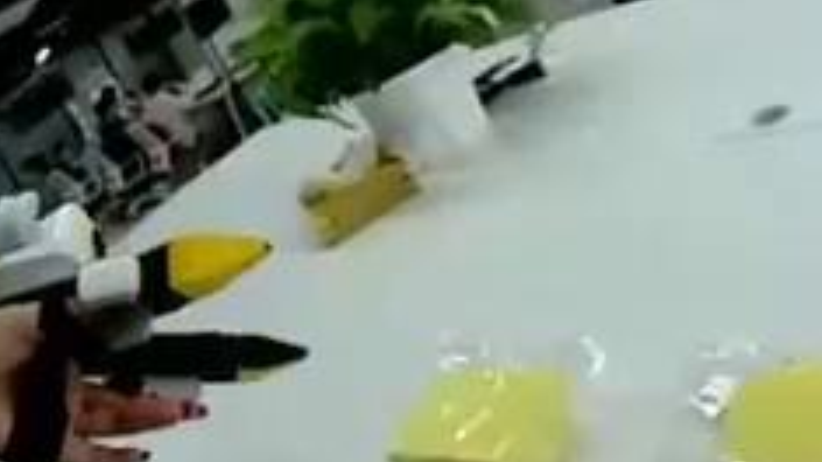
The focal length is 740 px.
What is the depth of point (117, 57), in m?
4.807
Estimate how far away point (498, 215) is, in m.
0.710
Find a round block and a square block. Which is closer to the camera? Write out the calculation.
Round block: at (809, 453), depth ≈ 26.8 cm
Square block: at (484, 439), depth ≈ 36.1 cm
Depths: 26.8 < 36.1
Closer: round block
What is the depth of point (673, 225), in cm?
54.3
